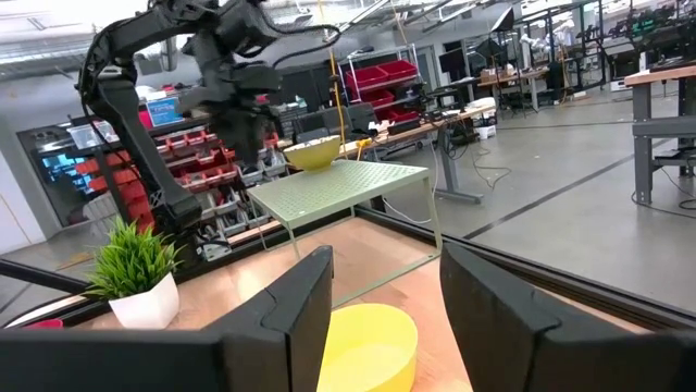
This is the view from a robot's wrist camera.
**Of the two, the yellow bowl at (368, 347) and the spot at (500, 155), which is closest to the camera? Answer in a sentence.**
Of the yellow bowl at (368, 347) and the spot at (500, 155), the one in front from the camera's view is the yellow bowl at (368, 347).

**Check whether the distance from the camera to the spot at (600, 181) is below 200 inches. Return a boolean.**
True

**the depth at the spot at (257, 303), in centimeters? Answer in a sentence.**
The estimated depth of the spot at (257, 303) from the camera is 6.8 centimeters.

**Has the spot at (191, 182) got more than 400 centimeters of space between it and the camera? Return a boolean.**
False

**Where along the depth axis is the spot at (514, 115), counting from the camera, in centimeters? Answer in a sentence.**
The spot at (514, 115) is at a depth of 513.3 centimeters.

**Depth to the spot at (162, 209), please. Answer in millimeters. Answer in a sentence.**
The estimated depth of the spot at (162, 209) from the camera is 653 millimeters.

